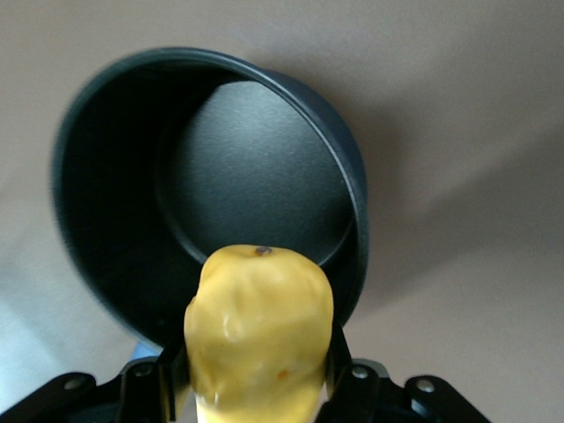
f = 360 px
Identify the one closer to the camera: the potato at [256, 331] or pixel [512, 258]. potato at [256, 331]
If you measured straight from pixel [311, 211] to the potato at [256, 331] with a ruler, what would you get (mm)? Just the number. 113
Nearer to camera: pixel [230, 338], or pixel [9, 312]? pixel [230, 338]
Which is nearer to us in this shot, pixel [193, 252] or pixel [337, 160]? pixel [337, 160]
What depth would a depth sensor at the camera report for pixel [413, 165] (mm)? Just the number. 213
